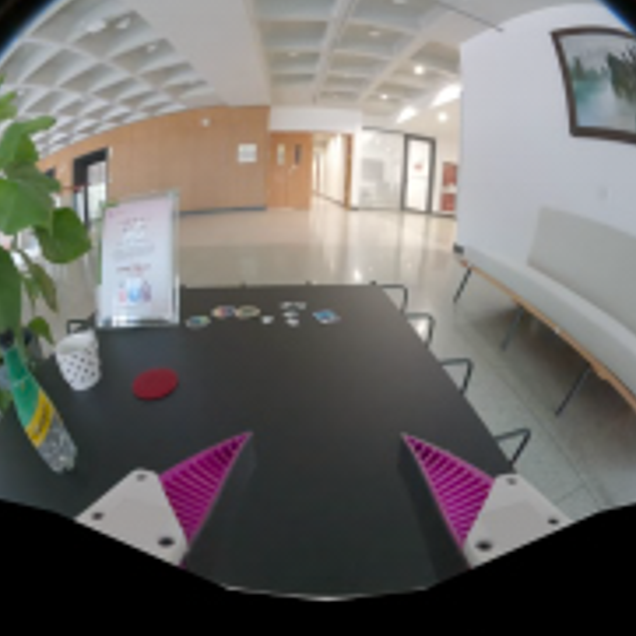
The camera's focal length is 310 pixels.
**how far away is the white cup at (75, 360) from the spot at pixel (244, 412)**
The distance is about 32.5 centimeters.

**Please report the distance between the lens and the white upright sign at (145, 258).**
The camera is 66.2 centimeters from the white upright sign at (145, 258).

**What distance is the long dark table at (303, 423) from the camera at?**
42.4 centimeters from the camera.

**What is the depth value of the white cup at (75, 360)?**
It's about 40.6 centimeters away.

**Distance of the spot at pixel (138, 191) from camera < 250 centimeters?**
no

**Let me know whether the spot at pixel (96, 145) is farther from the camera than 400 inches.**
no

